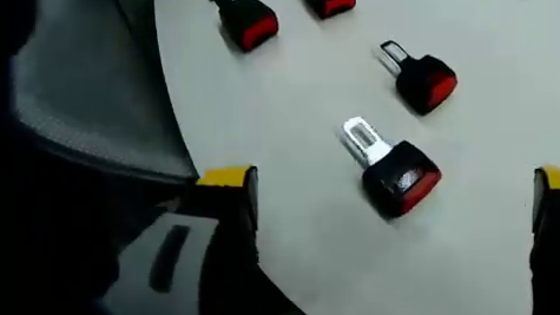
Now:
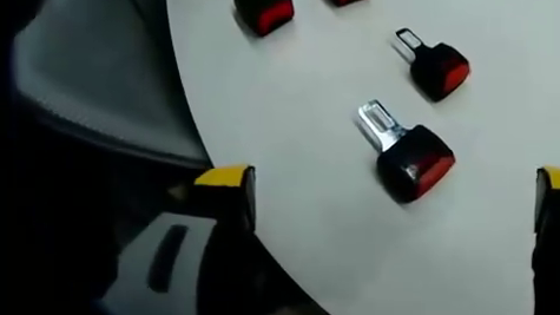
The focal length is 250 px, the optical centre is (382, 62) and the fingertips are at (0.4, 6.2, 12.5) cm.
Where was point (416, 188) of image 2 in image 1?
[402, 203]
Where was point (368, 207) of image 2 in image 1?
[354, 220]
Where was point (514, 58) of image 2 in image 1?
[502, 66]
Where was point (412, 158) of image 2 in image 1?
[398, 174]
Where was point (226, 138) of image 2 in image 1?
[214, 153]
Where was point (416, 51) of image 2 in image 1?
[402, 64]
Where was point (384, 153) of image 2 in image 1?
[370, 169]
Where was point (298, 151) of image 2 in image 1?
[285, 166]
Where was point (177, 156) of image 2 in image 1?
[166, 171]
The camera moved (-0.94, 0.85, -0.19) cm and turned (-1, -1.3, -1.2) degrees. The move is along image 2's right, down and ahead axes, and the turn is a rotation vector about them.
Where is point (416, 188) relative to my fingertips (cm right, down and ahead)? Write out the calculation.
Match in image 1: (402, 203)
Lens distortion: too large to triangulate
Depth ~ 16.3 cm
Right of the camera ~ 2.4 cm
Down from the camera ~ 9.0 cm
Offset = (right, down, depth) - fingertips = (2.4, 9.0, 16.3) - (0.4, 6.2, 12.5) = (2.0, 2.8, 3.8) cm
Would the fingertips close on that exact spot? no
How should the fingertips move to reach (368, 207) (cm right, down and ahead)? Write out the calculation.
Match in image 1: (354, 220)
Lens distortion: too large to triangulate
Depth ~ 16.7 cm
Right of the camera ~ -1.1 cm
Down from the camera ~ 11.0 cm
Offset = (right, down, depth) - fingertips = (-1.1, 11.0, 16.7) - (0.4, 6.2, 12.5) = (-1.5, 4.8, 4.2) cm
Would the fingertips close on that exact spot? no
